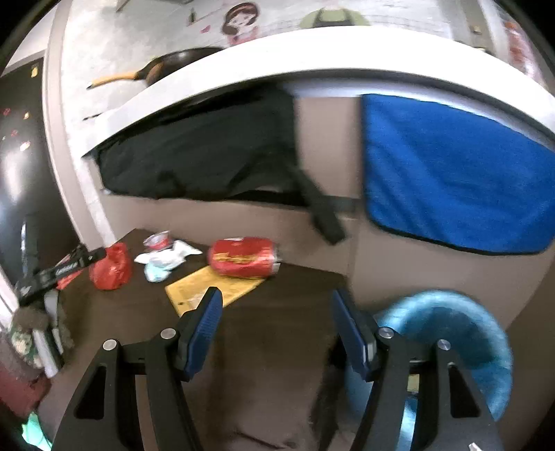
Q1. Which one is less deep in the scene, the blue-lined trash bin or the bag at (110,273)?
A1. The blue-lined trash bin.

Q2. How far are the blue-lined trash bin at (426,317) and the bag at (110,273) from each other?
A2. 0.543m.

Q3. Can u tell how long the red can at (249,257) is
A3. 0.109m.

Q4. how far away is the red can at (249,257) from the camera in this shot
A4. 0.311m.

